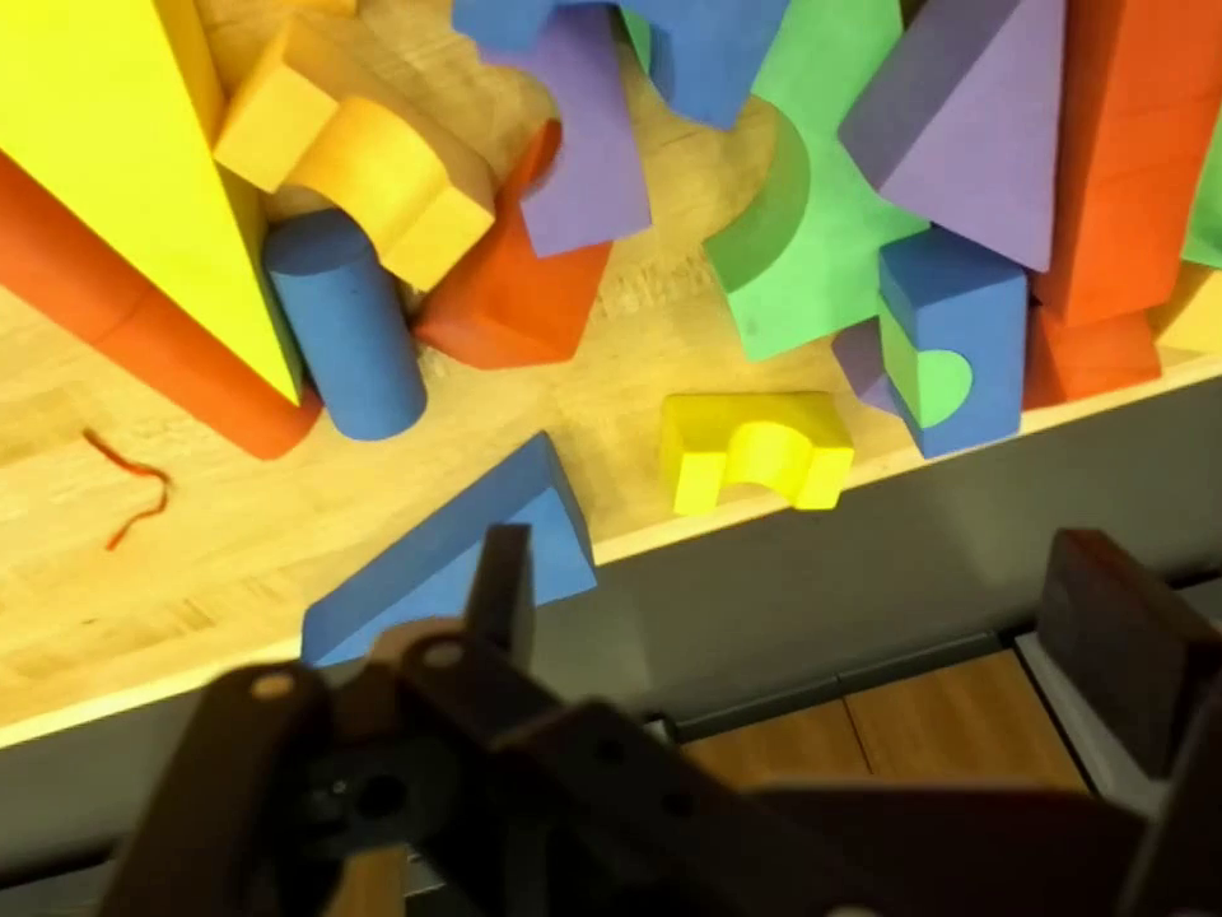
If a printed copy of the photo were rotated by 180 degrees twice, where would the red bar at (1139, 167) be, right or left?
right
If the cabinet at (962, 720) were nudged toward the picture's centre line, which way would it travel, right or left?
left
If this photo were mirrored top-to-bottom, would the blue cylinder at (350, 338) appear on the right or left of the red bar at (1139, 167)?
left
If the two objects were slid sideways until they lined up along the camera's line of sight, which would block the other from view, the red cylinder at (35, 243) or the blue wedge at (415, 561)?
the red cylinder
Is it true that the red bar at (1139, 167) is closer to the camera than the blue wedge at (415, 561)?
yes
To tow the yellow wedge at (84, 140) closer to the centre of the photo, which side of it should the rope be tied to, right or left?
right
